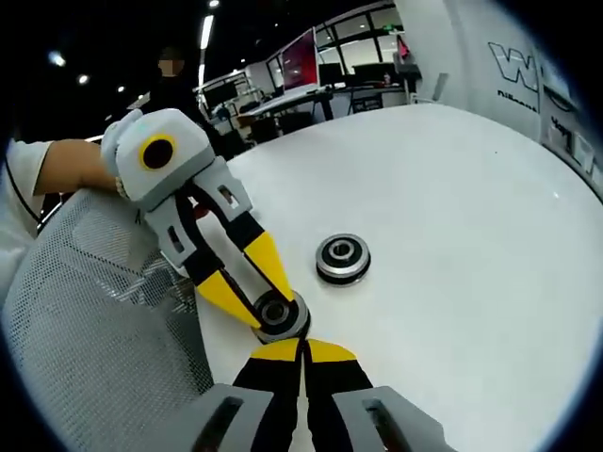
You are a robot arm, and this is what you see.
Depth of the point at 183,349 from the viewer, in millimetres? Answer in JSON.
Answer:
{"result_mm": 138}
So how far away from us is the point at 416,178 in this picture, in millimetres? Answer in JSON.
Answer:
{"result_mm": 215}
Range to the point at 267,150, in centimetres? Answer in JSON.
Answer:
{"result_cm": 44.1}
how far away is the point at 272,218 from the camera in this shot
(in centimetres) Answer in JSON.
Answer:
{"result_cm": 23.0}
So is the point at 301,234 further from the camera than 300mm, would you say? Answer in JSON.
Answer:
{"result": false}
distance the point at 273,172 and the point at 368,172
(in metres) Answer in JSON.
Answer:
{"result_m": 0.159}
